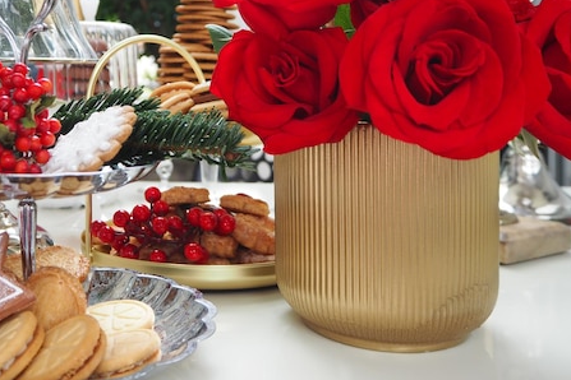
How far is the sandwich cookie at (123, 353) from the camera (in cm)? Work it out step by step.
Endpoints: (98, 365), (161, 352)
Actual size ≈ 3.8 cm
Size in the image = sqrt((161 - 98)^2 + (365 - 352)^2) = 64 px
Focal length ≈ 670 px
Depth = focal length * actual size / size in the image = 670 * 3.8 / 64 = 39.8 cm
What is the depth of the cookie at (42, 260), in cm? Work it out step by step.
Endpoints: (4, 260), (90, 265)
Actual size ≈ 6.3 cm
Size in the image = sqrt((90 - 4)^2 + (265 - 260)^2) = 86 px
Depth = focal length * actual size / size in the image = 670 * 6.3 / 86 = 49.1 cm
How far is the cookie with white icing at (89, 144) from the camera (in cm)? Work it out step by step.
Endpoints: (43, 173), (133, 108)
Actual size ≈ 7.5 cm
Size in the image = sqrt((133 - 43)^2 + (173 - 108)^2) = 111 px
Depth = focal length * actual size / size in the image = 670 * 7.5 / 111 = 45.3 cm
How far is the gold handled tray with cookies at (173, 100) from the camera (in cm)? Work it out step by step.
Endpoints: (178, 43), (180, 282)
Actual size ≈ 21.1 cm
Size in the image = sqrt((180 - 178)^2 + (282 - 43)^2) = 239 px
Depth = focal length * actual size / size in the image = 670 * 21.1 / 239 = 59.2 cm
